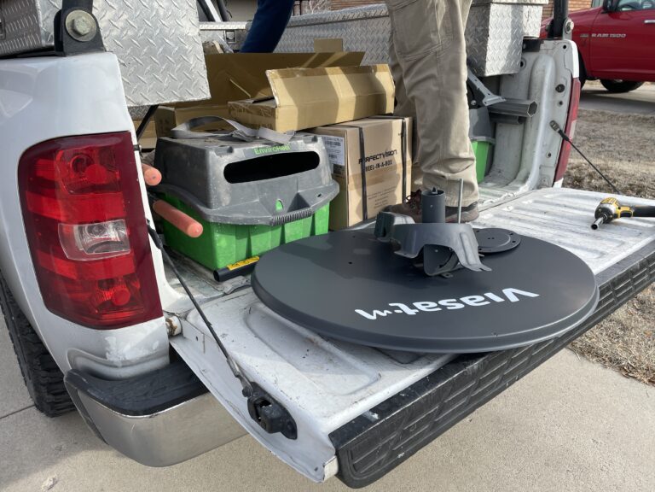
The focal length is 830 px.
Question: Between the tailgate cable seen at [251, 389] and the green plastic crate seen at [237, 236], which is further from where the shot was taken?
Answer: The green plastic crate

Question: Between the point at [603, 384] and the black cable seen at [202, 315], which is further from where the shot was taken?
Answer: The point at [603, 384]

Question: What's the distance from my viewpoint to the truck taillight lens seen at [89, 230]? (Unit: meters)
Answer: 1.57 meters

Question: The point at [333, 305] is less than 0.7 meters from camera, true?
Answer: No

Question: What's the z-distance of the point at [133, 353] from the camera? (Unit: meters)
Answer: 1.67 meters

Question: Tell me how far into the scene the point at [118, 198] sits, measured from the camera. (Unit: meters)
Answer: 1.57 meters

